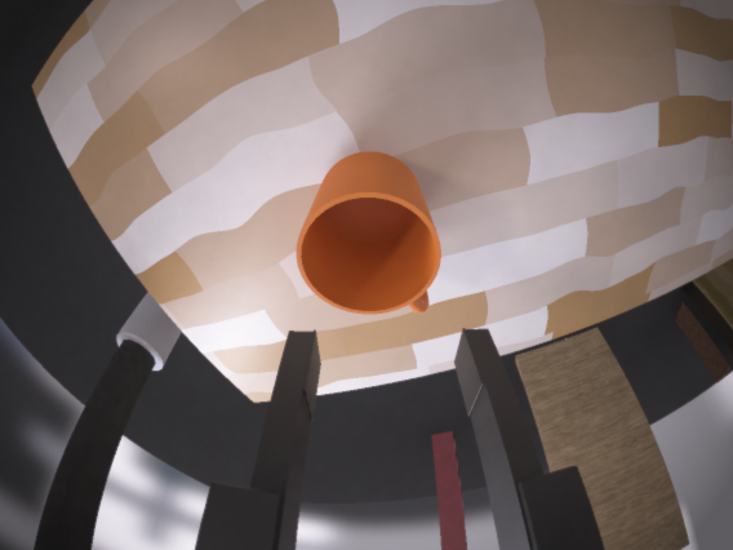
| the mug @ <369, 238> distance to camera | 27.1 centimetres |
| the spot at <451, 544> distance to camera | 137.5 centimetres |
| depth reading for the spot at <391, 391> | 170.6 centimetres |
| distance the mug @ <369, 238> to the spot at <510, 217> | 13.2 centimetres |
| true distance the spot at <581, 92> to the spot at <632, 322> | 194.3 centimetres |
